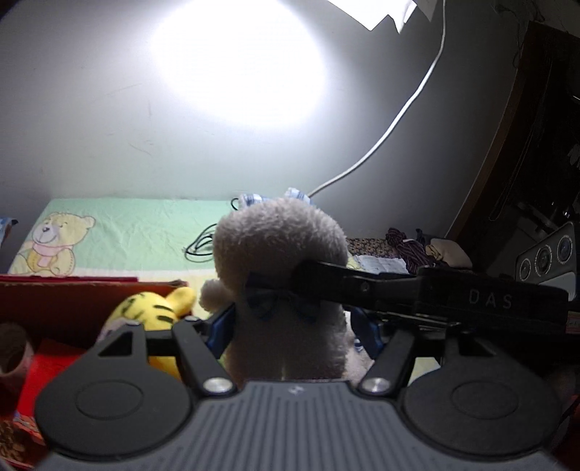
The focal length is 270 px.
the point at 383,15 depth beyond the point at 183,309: 13.8cm.
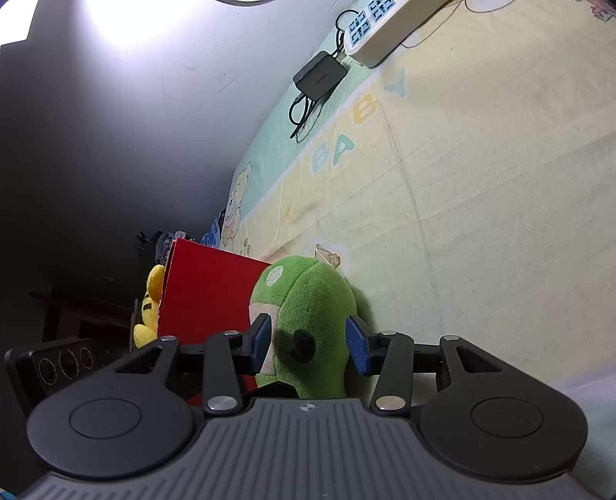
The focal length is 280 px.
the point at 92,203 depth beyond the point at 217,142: 19.8cm.
